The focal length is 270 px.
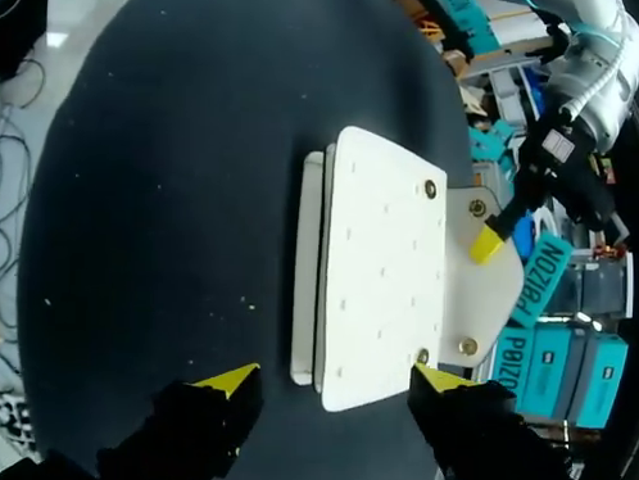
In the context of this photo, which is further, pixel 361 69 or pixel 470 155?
pixel 470 155

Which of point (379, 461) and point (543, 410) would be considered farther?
point (543, 410)

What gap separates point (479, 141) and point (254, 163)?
7.689 feet

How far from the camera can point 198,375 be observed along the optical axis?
15.3 centimetres

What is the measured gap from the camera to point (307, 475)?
20.1 centimetres

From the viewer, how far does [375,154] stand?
0.628ft

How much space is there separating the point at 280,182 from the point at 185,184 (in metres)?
0.076

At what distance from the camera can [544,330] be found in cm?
70.9

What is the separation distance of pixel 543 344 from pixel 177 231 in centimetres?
113.1

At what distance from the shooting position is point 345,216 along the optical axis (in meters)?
0.175

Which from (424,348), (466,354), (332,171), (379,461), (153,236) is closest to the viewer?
(153,236)

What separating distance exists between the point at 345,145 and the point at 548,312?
134.2 cm

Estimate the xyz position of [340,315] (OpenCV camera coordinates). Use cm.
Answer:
(1.3, 4.8, 17.1)

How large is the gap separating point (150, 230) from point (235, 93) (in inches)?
4.80

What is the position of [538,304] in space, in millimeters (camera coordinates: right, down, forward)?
(784, 213, 725)

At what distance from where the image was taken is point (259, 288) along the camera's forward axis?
193 mm

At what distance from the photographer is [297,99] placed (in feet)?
0.744

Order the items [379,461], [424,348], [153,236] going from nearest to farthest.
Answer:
1. [153,236]
2. [424,348]
3. [379,461]

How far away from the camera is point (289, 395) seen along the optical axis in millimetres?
201

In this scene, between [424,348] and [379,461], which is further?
[379,461]

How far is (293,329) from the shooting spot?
194 millimetres

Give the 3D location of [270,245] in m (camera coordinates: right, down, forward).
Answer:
(-0.037, 0.004, 0.202)

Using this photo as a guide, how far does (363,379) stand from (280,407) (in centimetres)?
7.7
